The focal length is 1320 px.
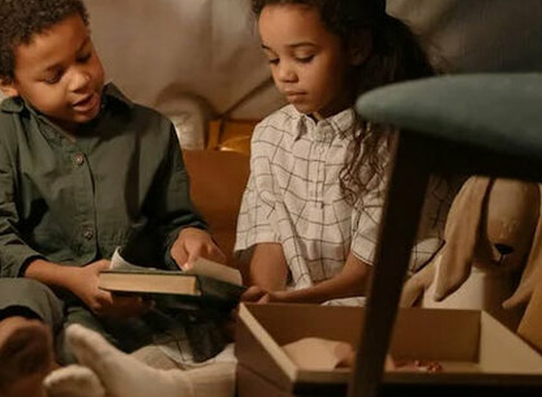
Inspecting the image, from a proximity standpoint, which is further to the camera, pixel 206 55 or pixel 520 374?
pixel 206 55

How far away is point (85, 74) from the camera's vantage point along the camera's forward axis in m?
1.89

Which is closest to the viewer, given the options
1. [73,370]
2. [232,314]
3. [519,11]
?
[73,370]

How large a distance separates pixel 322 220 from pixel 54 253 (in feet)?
1.32

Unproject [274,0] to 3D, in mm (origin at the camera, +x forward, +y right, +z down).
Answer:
(1999, 5, -301)

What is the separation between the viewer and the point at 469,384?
1477mm

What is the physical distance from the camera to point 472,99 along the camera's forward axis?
1.21 m

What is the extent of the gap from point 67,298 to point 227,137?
0.58 meters

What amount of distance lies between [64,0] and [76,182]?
0.27m

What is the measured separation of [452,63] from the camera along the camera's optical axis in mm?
2255

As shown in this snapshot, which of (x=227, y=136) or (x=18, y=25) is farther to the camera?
(x=227, y=136)

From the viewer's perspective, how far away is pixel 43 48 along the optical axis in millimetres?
1878

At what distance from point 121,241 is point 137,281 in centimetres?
26

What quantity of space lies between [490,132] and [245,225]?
94 centimetres

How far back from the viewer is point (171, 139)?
6.57ft

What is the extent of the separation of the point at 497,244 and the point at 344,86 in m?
0.38

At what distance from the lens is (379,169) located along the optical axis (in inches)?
77.1

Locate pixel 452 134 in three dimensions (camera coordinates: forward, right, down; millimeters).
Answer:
(1184, 162, -57)

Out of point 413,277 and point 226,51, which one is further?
point 226,51

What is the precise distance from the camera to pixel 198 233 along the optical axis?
1923mm

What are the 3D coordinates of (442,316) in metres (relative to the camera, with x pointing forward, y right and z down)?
(1.71, 0.22, 0.15)

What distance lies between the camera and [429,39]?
223cm

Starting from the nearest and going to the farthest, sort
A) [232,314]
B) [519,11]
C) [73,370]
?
[73,370] < [232,314] < [519,11]
